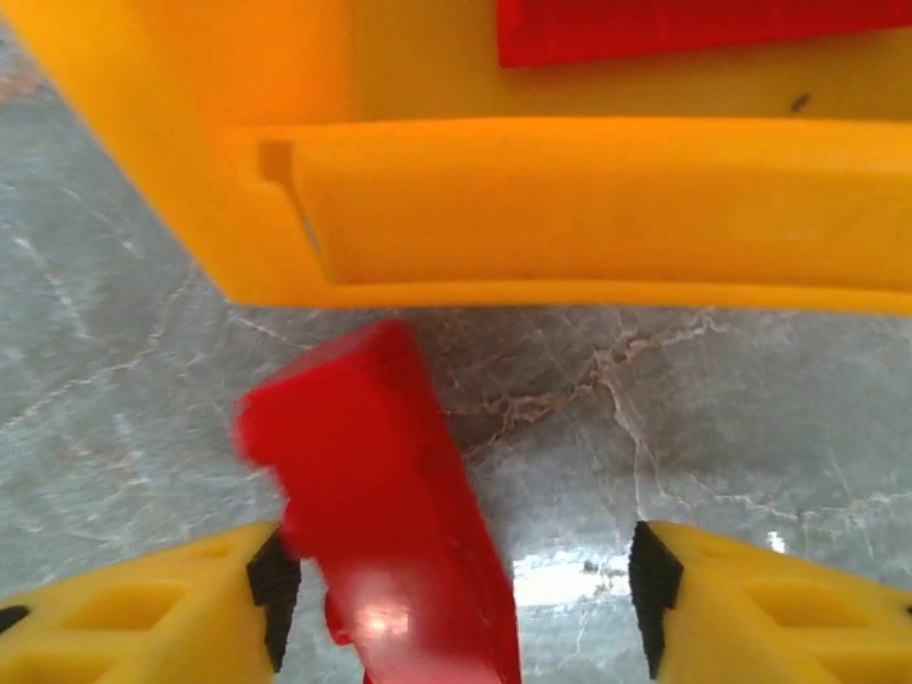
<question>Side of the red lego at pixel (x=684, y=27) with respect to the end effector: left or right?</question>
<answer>right</answer>
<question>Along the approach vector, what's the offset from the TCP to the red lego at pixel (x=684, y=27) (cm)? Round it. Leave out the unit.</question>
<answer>2</answer>
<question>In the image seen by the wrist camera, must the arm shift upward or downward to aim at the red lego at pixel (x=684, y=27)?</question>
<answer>up</answer>
